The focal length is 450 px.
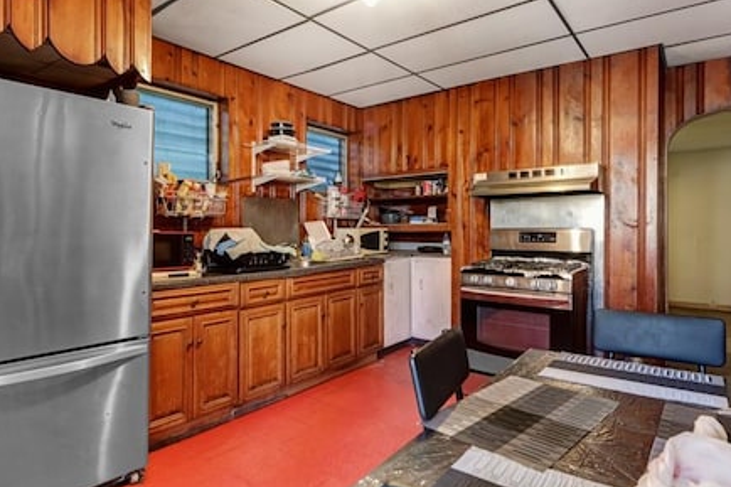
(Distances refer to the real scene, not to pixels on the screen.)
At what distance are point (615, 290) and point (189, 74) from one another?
3610 millimetres

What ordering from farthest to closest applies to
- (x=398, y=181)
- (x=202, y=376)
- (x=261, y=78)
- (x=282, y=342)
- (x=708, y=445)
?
(x=398, y=181)
(x=261, y=78)
(x=282, y=342)
(x=202, y=376)
(x=708, y=445)

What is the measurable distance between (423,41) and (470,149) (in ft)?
4.24

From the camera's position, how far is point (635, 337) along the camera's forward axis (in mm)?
1828

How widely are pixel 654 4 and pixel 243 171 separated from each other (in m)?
3.05

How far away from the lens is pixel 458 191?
14.0 feet

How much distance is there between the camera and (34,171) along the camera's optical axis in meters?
1.82

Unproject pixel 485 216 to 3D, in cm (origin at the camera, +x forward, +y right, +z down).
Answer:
(414, 112, -26)

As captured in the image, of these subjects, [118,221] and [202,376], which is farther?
[202,376]

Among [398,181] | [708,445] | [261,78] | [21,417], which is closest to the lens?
[708,445]

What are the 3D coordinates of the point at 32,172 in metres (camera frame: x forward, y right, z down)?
(1.81, -1.33, -0.29)

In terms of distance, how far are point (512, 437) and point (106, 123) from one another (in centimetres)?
204

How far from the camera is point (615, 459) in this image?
3.08ft

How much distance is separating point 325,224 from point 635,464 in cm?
376

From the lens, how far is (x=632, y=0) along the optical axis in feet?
8.38

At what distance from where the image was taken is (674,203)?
695 centimetres

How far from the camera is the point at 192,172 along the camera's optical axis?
3.51 m

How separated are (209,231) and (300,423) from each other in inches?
58.5

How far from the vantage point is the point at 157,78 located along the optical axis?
10.3ft

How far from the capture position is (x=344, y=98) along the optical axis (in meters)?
4.62

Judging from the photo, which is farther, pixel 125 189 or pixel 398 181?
pixel 398 181

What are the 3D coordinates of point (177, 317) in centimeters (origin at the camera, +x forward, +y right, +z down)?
(253, -104, 41)
